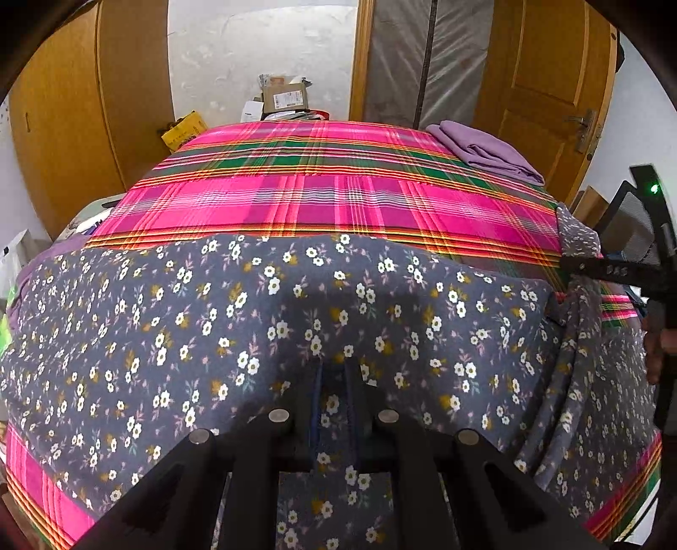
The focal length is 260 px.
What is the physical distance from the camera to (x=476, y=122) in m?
1.199

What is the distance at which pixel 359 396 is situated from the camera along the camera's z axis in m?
0.091

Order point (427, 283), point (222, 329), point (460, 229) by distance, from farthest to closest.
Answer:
point (460, 229) → point (427, 283) → point (222, 329)

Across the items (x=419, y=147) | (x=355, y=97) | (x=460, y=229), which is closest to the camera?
(x=460, y=229)

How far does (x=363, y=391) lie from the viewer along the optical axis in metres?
0.095

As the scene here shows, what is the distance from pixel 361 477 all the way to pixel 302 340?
0.073m

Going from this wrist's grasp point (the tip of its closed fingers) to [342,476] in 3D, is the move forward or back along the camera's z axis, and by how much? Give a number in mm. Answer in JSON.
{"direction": "back", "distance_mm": 36}

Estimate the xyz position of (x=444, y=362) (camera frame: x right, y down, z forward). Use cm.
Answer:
(6.0, 3.6, 13.2)

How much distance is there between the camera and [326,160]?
0.311m

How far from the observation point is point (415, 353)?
0.134m

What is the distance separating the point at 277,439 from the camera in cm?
7.0

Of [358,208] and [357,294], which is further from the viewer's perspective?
[358,208]

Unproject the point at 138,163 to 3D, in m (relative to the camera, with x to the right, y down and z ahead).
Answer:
(-0.857, -0.579, 0.772)

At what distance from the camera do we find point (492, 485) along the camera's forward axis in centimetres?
4.8

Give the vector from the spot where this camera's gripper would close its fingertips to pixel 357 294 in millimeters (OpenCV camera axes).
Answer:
(13, -36, 16)

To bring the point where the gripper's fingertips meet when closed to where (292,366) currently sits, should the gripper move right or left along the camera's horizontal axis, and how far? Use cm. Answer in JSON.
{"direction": "left", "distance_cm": 2.1}

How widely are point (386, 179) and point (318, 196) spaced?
9.3cm

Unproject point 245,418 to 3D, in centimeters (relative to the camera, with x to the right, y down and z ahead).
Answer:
(-4.2, 5.6, 10.6)

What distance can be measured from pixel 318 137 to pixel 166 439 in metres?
0.454

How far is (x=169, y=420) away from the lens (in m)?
0.100

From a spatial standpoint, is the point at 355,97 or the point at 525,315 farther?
the point at 355,97

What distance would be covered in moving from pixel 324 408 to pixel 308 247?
0.093 m

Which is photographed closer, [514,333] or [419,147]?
[514,333]

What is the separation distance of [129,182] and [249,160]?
89.9 cm

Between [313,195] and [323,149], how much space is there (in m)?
0.147

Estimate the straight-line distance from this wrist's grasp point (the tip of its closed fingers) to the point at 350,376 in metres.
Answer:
0.027

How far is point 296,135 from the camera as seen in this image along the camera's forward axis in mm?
389
